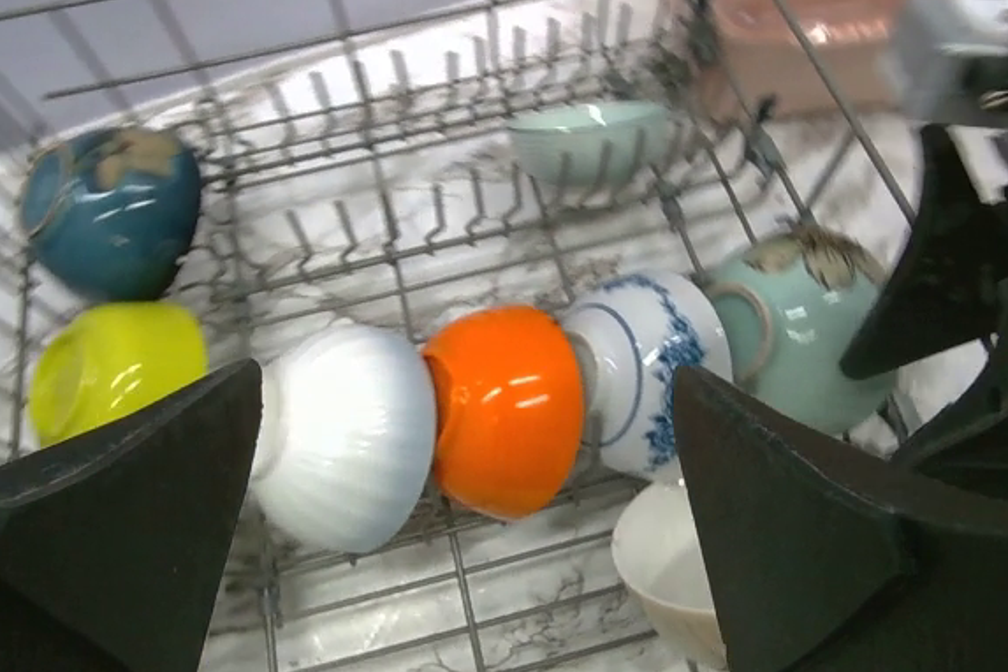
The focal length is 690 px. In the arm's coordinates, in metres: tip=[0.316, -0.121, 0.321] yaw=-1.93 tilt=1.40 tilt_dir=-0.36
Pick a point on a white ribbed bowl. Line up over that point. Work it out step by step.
White ribbed bowl: at (347, 426)
Spot straight below the gripper: (503, 578)
Error right in the picture ≈ -0.068 m
Error up in the picture ≈ 0.048 m
Picture right, in the arm's axes = (cos(yaw), sin(yaw)) = (cos(-1.93), sin(-1.93)) = (-0.352, -0.936)
Picture up, in the arm's axes = (-sin(yaw), cos(yaw)) = (0.936, -0.352)
Move = error right × picture right + error up × picture up = -0.068 × (-0.352, -0.936) + 0.048 × (0.936, -0.352) = (0.069, 0.047) m
New position = tip + move = (0.316, -0.121) + (0.069, 0.047) = (0.385, -0.074) m
Length of the move = √(0.069² + 0.047²) = 0.083 m
Lined up before moving (within 0.02 m)? 0.083 ≥ 0.02, so no
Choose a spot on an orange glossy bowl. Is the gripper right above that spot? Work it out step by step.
Orange glossy bowl: at (504, 365)
Spot straight below the gripper: (503, 578)
Error right in the picture ≈ 0.004 m
Error up in the picture ≈ 0.083 m
Picture right, in the arm's axes = (cos(yaw), sin(yaw)) = (cos(-1.93), sin(-1.93)) = (-0.352, -0.936)
Picture up, in the arm's axes = (-sin(yaw), cos(yaw)) = (0.936, -0.352)
Move = error right × picture right + error up × picture up = 0.004 × (-0.352, -0.936) + 0.083 × (0.936, -0.352) = (0.076, -0.033) m
New position = tip + move = (0.316, -0.121) + (0.076, -0.033) = (0.392, -0.154) m
Length of the move = √(0.076² + (-0.033)²) = 0.083 m
Lined up (within 0.02 m)? 0.083 ≥ 0.02, so no
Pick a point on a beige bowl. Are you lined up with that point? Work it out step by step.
Beige bowl: at (657, 553)
Spot straight below the gripper: (503, 578)
Error right in the picture ≈ 0.080 m
Error up in the picture ≈ 0.001 m
Picture right, in the arm's axes = (cos(yaw), sin(yaw)) = (cos(-1.93), sin(-1.93)) = (-0.352, -0.936)
Picture up, in the arm's axes = (-sin(yaw), cos(yaw)) = (0.936, -0.352)
Move = error right × picture right + error up × picture up = 0.080 × (-0.352, -0.936) + 0.001 × (0.936, -0.352) = (-0.027, -0.075) m
New position = tip + move = (0.316, -0.121) + (-0.027, -0.075) = (0.289, -0.196) m
Length of the move = √((-0.027)² + (-0.075)²) = 0.080 m
Lined up (within 0.02 m)? 0.080 ≥ 0.02, so no
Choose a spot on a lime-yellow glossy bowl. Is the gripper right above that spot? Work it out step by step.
Lime-yellow glossy bowl: at (122, 356)
Spot straight below the gripper: (503, 578)
Error right in the picture ≈ -0.196 m
Error up in the picture ≈ 0.093 m
Picture right, in the arm's axes = (cos(yaw), sin(yaw)) = (cos(-1.93), sin(-1.93)) = (-0.352, -0.936)
Picture up, in the arm's axes = (-sin(yaw), cos(yaw)) = (0.936, -0.352)
Move = error right × picture right + error up × picture up = -0.196 × (-0.352, -0.936) + 0.093 × (0.936, -0.352) = (0.156, 0.151) m
New position = tip + move = (0.316, -0.121) + (0.156, 0.151) = (0.472, 0.030) m
Length of the move = √(0.156² + 0.151²) = 0.217 m
Lined up (within 0.02 m)? 0.217 ≥ 0.02, so no
